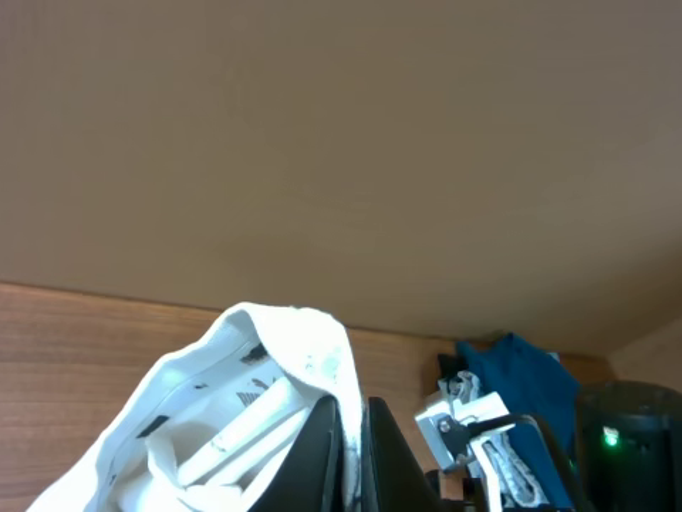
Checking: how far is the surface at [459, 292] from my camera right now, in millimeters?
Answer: 704
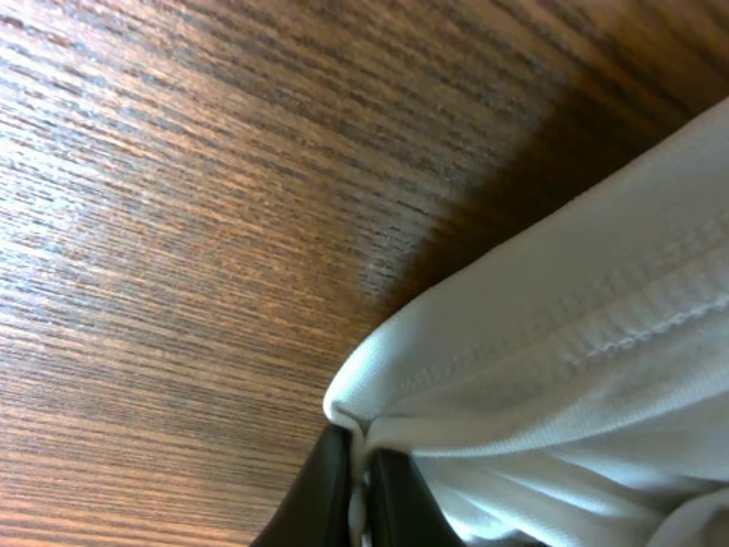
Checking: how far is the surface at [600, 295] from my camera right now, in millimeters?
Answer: 75
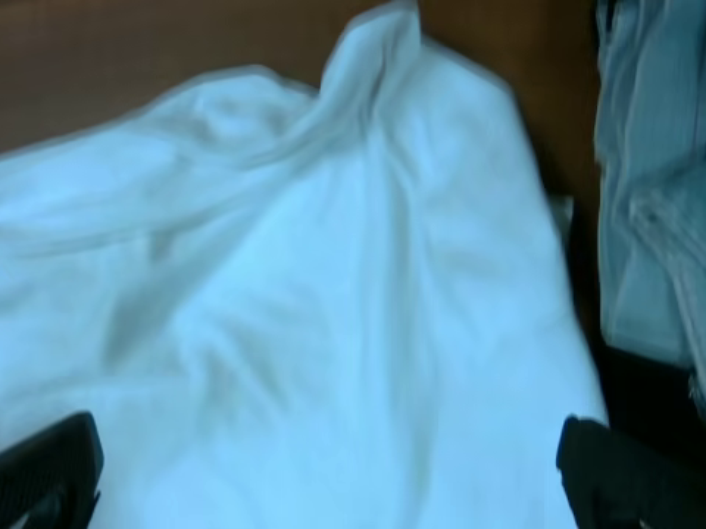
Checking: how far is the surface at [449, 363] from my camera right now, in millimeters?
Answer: 274
